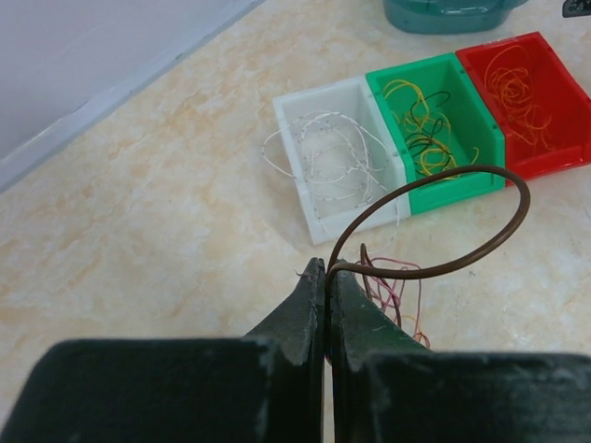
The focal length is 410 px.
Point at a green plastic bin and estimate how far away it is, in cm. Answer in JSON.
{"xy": [437, 74], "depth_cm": 51.9}
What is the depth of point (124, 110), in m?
0.60
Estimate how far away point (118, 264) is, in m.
0.50
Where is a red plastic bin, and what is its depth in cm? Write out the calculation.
Pixel: (552, 149)
Edges: (507, 39), (565, 168)
Span in the image = sqrt((565 - 507)^2 + (168 - 39)^2) = 141 px
Real span ≈ 18.2 cm
Depth = focal length * real span / span in the image = 410 * 18.2 / 141 = 52.9 cm
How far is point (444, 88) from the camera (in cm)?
52.9
